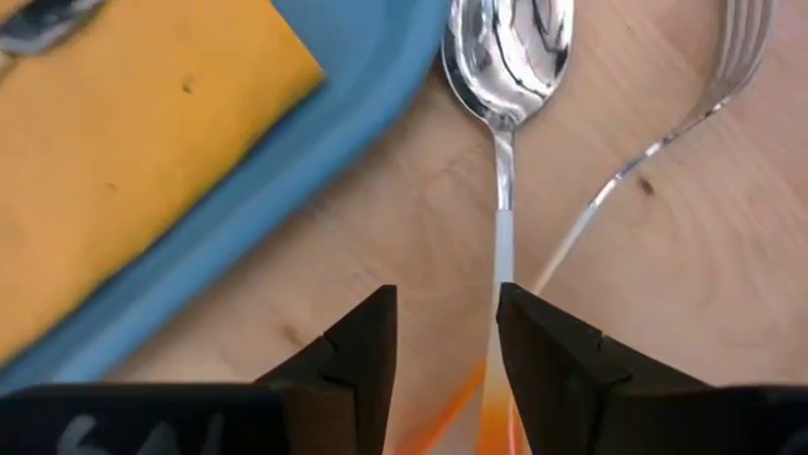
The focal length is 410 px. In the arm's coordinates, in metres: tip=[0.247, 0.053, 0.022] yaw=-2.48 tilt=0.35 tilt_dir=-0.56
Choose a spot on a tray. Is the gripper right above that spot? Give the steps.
Tray: at (371, 38)
Where the gripper would land: (450, 277)
Error right in the picture ≈ -0.027 m
Error up in the picture ≈ 0.084 m
Picture right, in the arm's axes = (cos(yaw), sin(yaw)) = (cos(-2.48), sin(-2.48)) = (-0.789, -0.614)
Picture up, in the arm's axes = (-sin(yaw), cos(yaw)) = (0.614, -0.789)
Move = error right · picture right + error up · picture up = -0.027 · (-0.789, -0.614) + 0.084 · (0.614, -0.789) = (0.073, -0.050) m
New position = tip + move = (0.247, 0.053) + (0.073, -0.050) = (0.320, 0.003) m
Length of the move = √(0.073² + (-0.050)²) = 0.088 m
Lined up (within 0.02 m)? 0.088 ≥ 0.02, so no
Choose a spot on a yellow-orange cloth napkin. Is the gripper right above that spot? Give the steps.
Yellow-orange cloth napkin: at (139, 109)
Where the gripper would land: (450, 277)
Error right in the picture ≈ -0.114 m
Error up in the picture ≈ 0.061 m
Picture right, in the arm's axes = (cos(yaw), sin(yaw)) = (cos(-2.48), sin(-2.48)) = (-0.789, -0.614)
Picture up, in the arm's axes = (-sin(yaw), cos(yaw)) = (0.614, -0.789)
Move = error right · picture right + error up · picture up = -0.114 · (-0.789, -0.614) + 0.061 · (0.614, -0.789) = (0.127, 0.022) m
New position = tip + move = (0.247, 0.053) + (0.127, 0.022) = (0.374, 0.075) m
Length of the move = √(0.127² + 0.022²) = 0.129 m
Lined up (within 0.02 m)? 0.129 ≥ 0.02, so no
